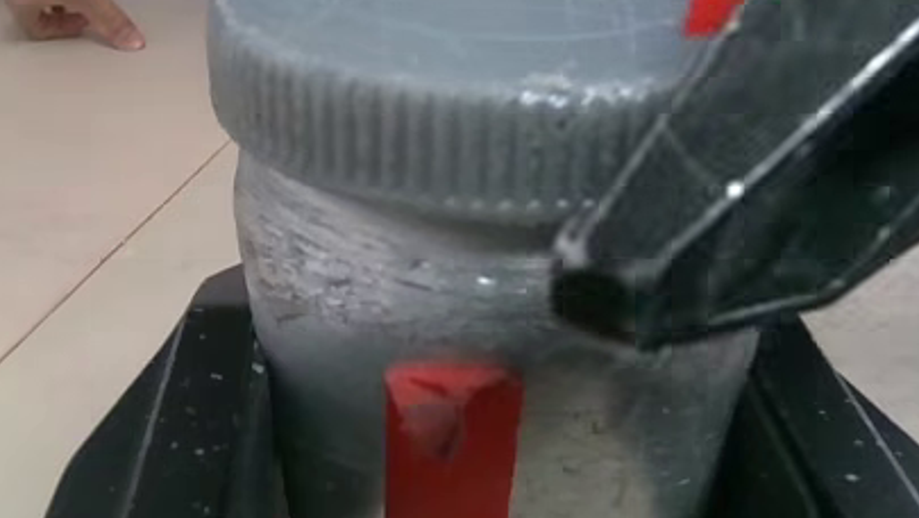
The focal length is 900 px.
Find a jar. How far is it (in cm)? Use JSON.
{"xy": [475, 425], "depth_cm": 6.1}
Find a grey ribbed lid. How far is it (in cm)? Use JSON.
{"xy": [475, 53], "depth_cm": 5.6}
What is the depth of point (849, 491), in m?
0.061
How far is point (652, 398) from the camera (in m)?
0.062
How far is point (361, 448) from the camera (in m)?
0.068
